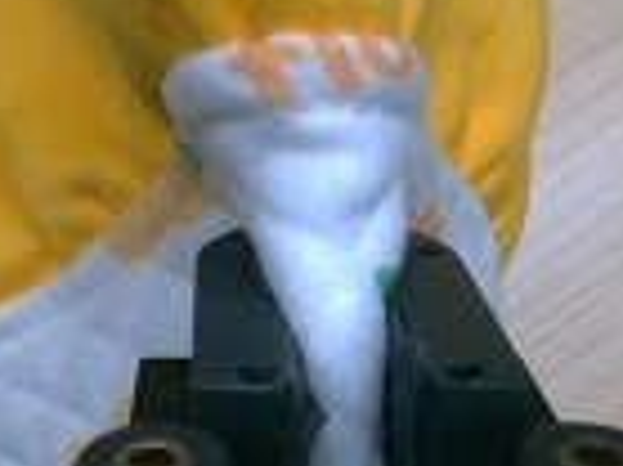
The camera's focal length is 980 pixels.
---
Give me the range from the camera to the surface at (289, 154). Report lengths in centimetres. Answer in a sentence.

The z-distance from the camera to the surface at (289, 154) is 9.0 cm.

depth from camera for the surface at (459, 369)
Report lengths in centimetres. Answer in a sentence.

From the lens, the surface at (459, 369) is about 8.1 cm away.

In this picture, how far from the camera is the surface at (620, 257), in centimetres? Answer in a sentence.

The camera depth at the surface at (620, 257) is 32.2 cm.

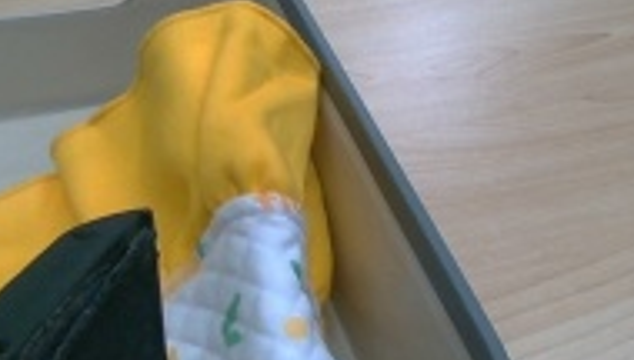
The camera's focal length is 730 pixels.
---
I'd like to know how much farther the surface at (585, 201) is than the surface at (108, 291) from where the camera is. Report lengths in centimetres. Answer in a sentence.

The extra depth of the surface at (585, 201) over the surface at (108, 291) is 27.1 cm.

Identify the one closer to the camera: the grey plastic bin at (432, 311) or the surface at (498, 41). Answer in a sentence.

The nearer to the camera, of the grey plastic bin at (432, 311) and the surface at (498, 41), is the grey plastic bin at (432, 311).

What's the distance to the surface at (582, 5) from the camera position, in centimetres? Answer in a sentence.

Relative to the camera, the surface at (582, 5) sits at a depth of 47.9 cm.

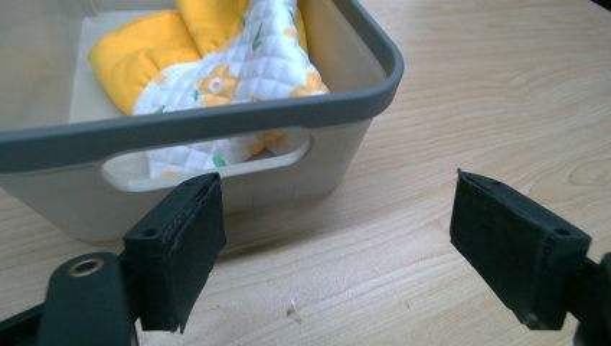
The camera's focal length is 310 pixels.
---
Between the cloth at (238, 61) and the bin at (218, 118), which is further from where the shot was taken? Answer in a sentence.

Of the bin at (218, 118) and the cloth at (238, 61), the more remote from the camera is the cloth.

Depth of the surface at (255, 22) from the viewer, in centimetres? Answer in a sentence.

Relative to the camera, the surface at (255, 22) sits at a depth of 17.6 cm.

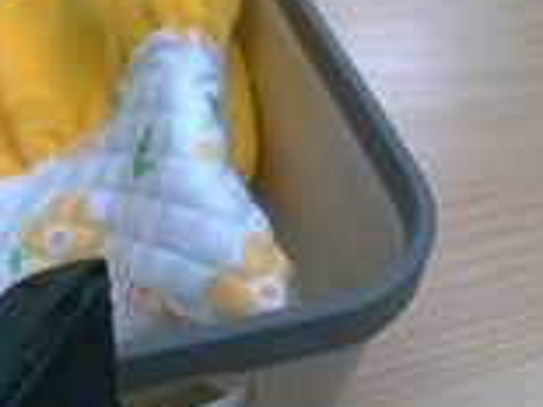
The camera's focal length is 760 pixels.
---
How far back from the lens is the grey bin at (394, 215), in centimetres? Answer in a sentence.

From the lens, the grey bin at (394, 215) is about 19.5 cm away.

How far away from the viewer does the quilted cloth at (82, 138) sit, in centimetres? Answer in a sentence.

Seen from the camera, the quilted cloth at (82, 138) lies at a depth of 23.9 cm.

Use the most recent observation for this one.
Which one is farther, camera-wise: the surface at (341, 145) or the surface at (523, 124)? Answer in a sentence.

Of the surface at (341, 145) and the surface at (523, 124), the one farther from the camera is the surface at (523, 124).

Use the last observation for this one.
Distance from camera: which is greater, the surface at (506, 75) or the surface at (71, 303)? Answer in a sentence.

Of the surface at (506, 75) and the surface at (71, 303), the one with the larger depth is the surface at (506, 75).

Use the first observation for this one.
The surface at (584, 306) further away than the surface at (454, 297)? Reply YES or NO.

YES

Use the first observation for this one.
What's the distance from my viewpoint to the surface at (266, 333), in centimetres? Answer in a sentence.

The distance between the lens and the surface at (266, 333) is 8.6 cm.

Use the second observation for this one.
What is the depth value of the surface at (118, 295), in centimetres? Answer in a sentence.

The surface at (118, 295) sits 8.4 cm from the camera.

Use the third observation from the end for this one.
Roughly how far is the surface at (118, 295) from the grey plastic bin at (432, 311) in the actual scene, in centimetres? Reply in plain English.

Straight-line distance, the surface at (118, 295) to the grey plastic bin at (432, 311): 13.8 cm.

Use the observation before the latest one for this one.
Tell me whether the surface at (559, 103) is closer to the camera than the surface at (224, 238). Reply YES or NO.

NO

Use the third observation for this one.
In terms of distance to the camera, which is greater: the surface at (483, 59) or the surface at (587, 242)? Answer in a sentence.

Comparing the surface at (483, 59) with the surface at (587, 242), the object at greater depth is the surface at (483, 59).

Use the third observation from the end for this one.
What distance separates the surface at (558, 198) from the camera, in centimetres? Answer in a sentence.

Relative to the camera, the surface at (558, 198) sits at a depth of 35.2 cm.

